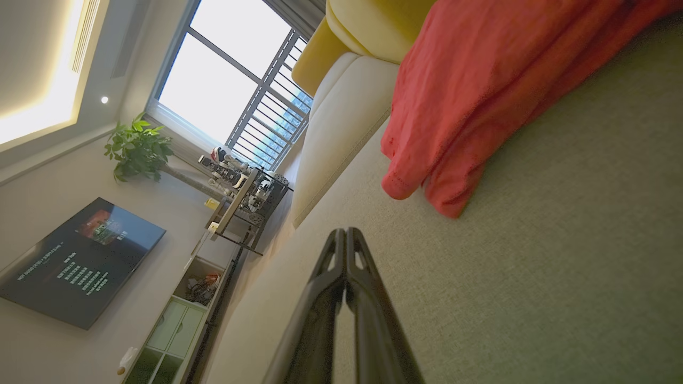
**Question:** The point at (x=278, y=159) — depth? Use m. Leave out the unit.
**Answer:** 4.34

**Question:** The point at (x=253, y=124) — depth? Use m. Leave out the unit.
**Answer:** 4.04

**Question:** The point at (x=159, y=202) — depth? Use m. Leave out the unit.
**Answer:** 3.15

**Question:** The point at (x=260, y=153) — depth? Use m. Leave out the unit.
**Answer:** 4.31

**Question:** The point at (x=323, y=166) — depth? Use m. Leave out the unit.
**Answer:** 0.76

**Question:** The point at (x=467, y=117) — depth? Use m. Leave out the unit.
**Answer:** 0.18

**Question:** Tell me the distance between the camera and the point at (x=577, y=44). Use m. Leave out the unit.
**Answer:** 0.15

